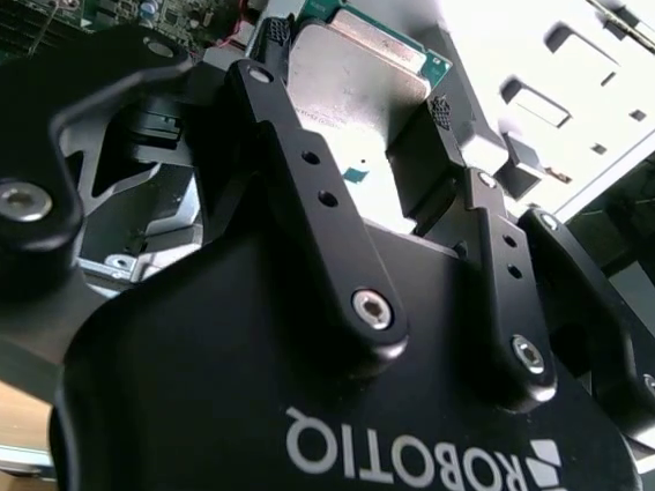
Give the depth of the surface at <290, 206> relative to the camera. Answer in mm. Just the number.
82
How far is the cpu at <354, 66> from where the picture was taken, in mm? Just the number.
142
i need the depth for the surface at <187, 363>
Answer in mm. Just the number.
61
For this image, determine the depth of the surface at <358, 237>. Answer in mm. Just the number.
80
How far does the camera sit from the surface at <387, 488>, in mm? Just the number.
61
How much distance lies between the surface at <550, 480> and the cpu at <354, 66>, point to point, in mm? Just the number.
119
